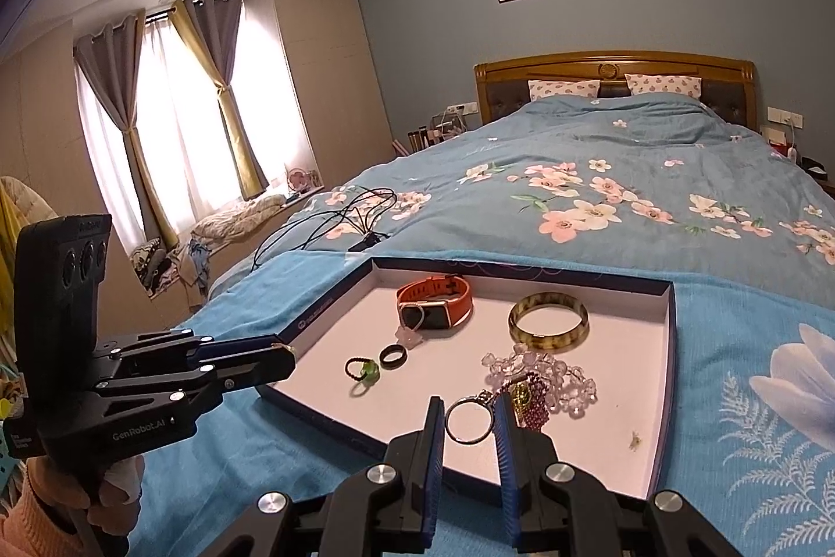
Would the jewelry tray at (628, 351) be right of centre in a horizontally flipped copy of this image?
[A] yes [B] no
-> [B] no
Would tapping the blue cloth at (250, 448) from the right move it closer to the middle of the image?
[A] no [B] yes
-> [A] no
